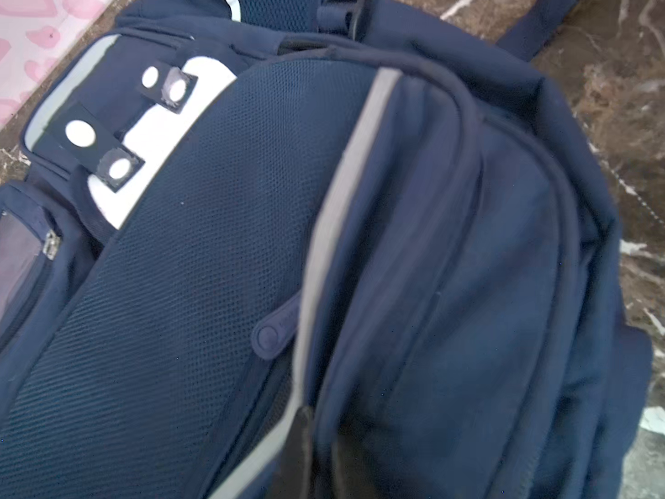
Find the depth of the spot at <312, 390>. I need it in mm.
90 millimetres
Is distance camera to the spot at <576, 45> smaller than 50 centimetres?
Yes
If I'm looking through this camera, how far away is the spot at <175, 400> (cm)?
11.8 centimetres
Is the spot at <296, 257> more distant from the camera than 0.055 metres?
Yes
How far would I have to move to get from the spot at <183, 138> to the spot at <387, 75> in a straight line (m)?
0.106 metres
